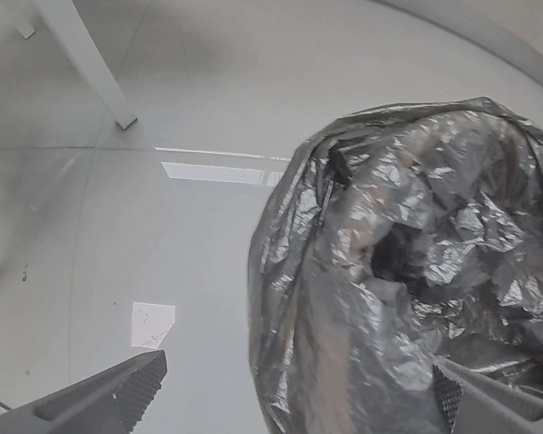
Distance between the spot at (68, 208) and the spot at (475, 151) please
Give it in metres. Close to 0.42 m.
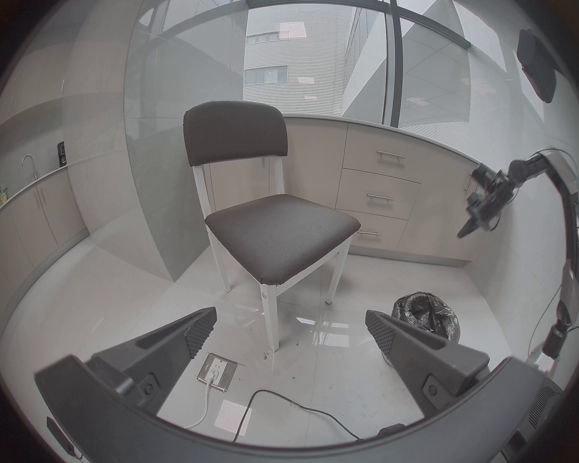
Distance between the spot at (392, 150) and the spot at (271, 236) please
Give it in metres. Close to 0.73 m.
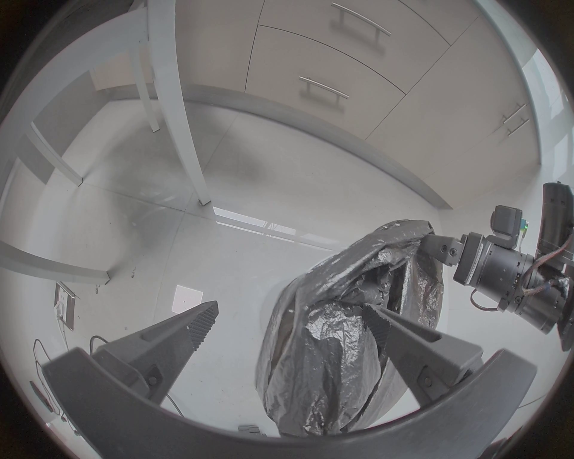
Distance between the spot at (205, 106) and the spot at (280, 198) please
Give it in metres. Close to 0.51 m.
